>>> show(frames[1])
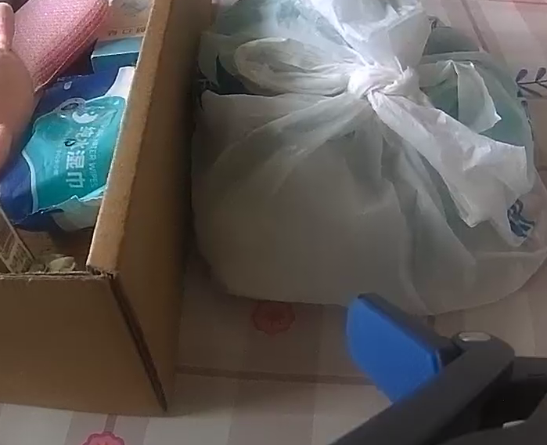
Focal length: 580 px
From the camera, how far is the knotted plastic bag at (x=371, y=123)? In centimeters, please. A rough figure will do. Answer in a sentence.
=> From the viewpoint of this photo, the knotted plastic bag at (x=371, y=123) is 27 centimeters away.
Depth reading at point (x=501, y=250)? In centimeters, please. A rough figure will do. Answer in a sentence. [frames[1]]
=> Point (x=501, y=250) sits 29 centimeters from the camera.
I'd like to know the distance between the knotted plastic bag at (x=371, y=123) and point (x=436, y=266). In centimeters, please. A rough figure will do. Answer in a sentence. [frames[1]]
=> The Euclidean distance from the knotted plastic bag at (x=371, y=123) to point (x=436, y=266) measures 8 centimeters.
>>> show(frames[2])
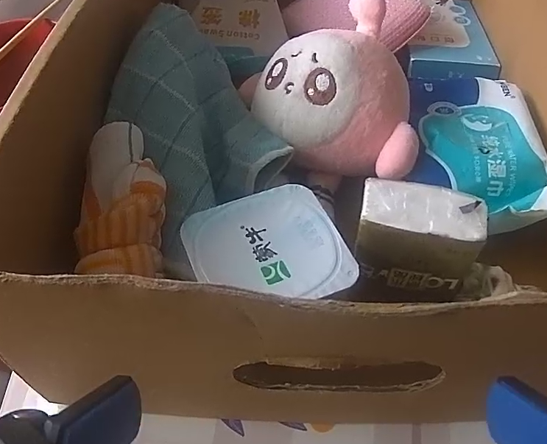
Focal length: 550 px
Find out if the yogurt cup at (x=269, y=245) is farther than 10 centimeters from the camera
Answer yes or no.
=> yes
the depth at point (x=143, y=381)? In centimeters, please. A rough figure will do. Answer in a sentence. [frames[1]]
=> The picture puts point (x=143, y=381) at a depth of 23 centimeters.
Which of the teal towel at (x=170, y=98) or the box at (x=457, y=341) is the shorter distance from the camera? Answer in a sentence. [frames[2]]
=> When the teal towel at (x=170, y=98) and the box at (x=457, y=341) are compared by distance to the camera, the closer is the box.
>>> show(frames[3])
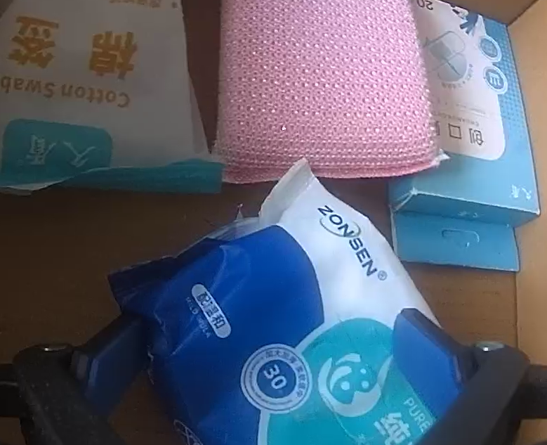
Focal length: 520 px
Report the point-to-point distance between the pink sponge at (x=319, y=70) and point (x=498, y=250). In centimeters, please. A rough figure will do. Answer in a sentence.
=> The Euclidean distance from the pink sponge at (x=319, y=70) to point (x=498, y=250) measures 12 centimeters.
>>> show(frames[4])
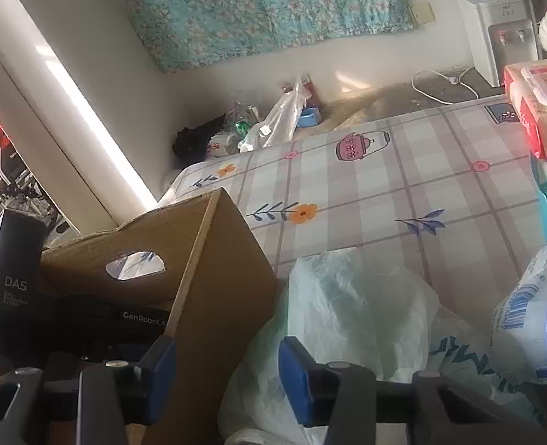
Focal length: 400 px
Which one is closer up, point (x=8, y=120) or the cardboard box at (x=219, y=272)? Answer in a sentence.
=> Between point (x=8, y=120) and the cardboard box at (x=219, y=272), the lens is nearest to the cardboard box at (x=219, y=272).
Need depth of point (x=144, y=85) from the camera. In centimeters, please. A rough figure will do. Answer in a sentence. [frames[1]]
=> The depth of point (x=144, y=85) is 24 centimeters.
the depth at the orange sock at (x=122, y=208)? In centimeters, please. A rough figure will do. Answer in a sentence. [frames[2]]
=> The orange sock at (x=122, y=208) is at a depth of 25 centimeters.
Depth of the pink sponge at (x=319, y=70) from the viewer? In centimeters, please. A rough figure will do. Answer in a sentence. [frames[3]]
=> Along the camera's viewing axis, the pink sponge at (x=319, y=70) is 18 centimeters out.
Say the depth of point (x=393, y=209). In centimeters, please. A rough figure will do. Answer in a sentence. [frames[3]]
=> The camera is separated from point (x=393, y=209) by 21 centimeters.
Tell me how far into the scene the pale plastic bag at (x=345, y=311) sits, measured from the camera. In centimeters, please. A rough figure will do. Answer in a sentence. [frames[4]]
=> Measured from the camera, the pale plastic bag at (x=345, y=311) is 21 centimeters away.
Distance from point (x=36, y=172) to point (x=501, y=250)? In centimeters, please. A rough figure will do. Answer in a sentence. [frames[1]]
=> The direct distance between point (x=501, y=250) and point (x=36, y=172) works out to 26 centimeters.
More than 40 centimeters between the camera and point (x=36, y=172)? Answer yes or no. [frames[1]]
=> no
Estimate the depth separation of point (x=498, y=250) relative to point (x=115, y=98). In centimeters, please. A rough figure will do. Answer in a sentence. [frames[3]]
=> Point (x=498, y=250) is more remote from the camera than point (x=115, y=98) by 8 centimeters.
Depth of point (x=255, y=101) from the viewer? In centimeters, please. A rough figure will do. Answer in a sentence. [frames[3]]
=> By my estimate, point (x=255, y=101) is 18 centimeters from the camera.
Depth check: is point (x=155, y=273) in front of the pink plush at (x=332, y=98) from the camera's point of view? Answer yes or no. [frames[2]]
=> yes
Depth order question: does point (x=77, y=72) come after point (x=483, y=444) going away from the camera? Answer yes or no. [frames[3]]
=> yes
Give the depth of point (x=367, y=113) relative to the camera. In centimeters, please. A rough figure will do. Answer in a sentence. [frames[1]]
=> The z-distance from the camera to point (x=367, y=113) is 27 centimeters.
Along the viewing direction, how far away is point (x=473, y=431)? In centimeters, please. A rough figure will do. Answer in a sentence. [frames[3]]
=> The depth of point (x=473, y=431) is 7 centimeters.
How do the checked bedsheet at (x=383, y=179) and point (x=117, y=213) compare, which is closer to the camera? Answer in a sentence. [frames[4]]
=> For the checked bedsheet at (x=383, y=179) versus point (x=117, y=213), closer to the camera is the checked bedsheet at (x=383, y=179).
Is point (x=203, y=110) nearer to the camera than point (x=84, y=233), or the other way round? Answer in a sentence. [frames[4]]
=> Point (x=84, y=233) and point (x=203, y=110) differ in depth, and the closer of them is point (x=84, y=233).
